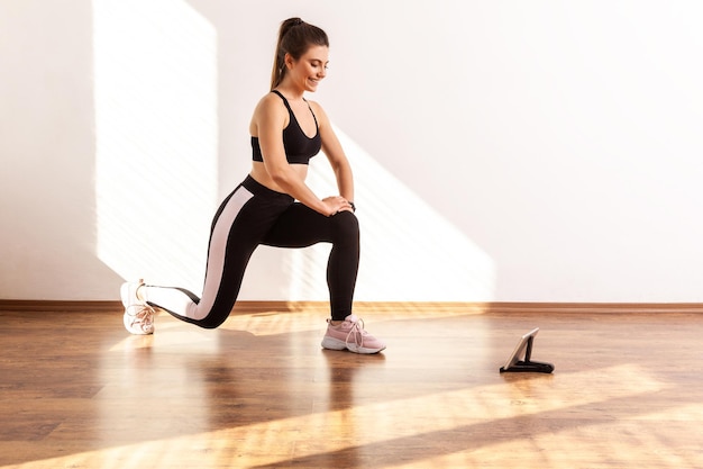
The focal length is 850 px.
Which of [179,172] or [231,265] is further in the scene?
[179,172]

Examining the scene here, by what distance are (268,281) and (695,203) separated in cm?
196

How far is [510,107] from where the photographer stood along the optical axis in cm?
381

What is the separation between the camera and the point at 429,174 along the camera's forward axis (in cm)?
384

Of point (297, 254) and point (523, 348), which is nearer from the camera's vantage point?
point (523, 348)

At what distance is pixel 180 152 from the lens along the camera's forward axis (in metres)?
3.80

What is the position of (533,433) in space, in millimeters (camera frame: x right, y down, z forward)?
(452, 492, 2115)

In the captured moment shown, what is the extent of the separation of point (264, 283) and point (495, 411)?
178 centimetres

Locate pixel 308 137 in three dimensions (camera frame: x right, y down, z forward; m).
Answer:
(-0.15, -0.34, 3.02)

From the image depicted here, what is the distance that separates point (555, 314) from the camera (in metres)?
3.81

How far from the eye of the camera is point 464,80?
12.4ft

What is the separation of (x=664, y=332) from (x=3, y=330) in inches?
104

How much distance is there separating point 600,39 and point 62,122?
242 centimetres

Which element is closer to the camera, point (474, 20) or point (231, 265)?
point (231, 265)

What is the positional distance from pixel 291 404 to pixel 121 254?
177 cm

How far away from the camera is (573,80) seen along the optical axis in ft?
12.5

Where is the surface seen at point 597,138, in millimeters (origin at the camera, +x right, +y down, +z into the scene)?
(1104, -428, 3826)

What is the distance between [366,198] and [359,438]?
1.88 m

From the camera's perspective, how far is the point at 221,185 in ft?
12.5

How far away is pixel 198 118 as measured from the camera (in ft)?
12.4

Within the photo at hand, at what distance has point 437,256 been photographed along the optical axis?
3.87 metres
